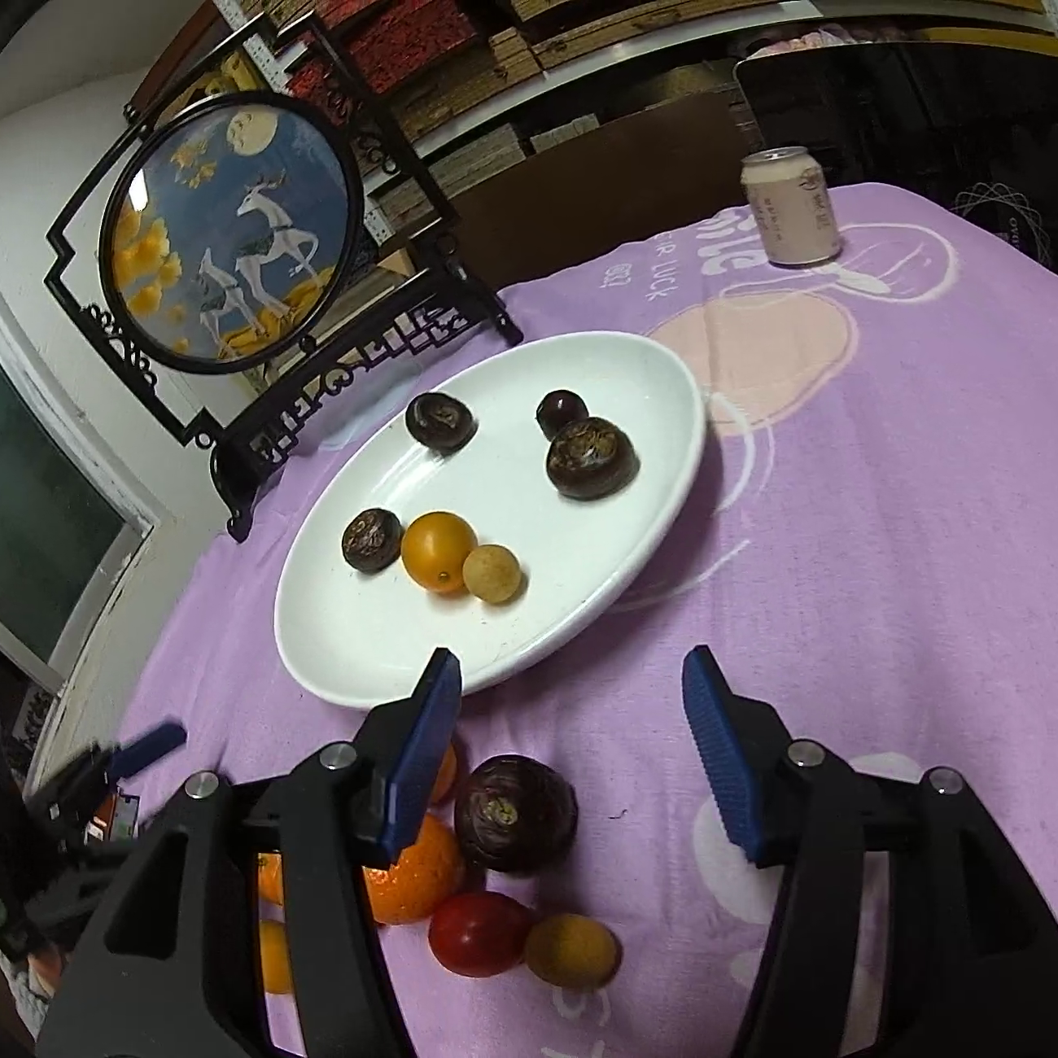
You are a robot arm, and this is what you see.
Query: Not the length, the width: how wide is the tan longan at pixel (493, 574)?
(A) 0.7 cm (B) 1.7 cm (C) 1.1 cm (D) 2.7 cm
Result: D
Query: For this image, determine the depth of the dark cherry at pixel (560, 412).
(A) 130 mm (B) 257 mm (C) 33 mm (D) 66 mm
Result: B
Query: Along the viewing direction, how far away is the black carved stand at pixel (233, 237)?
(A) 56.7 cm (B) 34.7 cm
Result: B
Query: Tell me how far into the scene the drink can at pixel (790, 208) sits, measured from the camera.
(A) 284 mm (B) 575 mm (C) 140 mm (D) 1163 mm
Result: A
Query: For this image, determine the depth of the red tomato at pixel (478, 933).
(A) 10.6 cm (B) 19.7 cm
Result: A
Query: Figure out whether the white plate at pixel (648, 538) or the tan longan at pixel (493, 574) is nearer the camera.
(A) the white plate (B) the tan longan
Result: A
